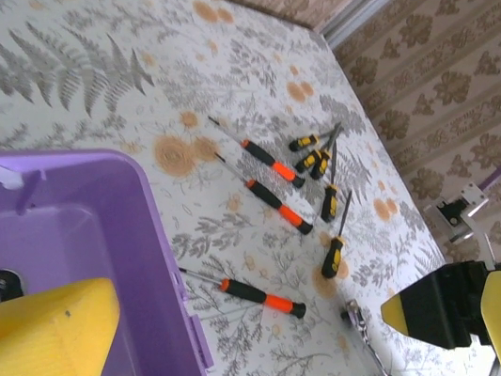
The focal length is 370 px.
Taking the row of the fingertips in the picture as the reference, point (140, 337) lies below it.
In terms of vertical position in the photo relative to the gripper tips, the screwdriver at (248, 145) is further up.
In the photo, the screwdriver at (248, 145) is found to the left of the gripper.
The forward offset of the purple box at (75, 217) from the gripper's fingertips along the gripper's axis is 154 millimeters.
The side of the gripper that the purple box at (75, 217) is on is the left.
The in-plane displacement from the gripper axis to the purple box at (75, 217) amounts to 164 millimeters to the left and 85 millimeters down.
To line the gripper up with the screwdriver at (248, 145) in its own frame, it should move 55 millimeters to the left and 103 millimeters down.
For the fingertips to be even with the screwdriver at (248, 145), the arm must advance 330 millimeters.
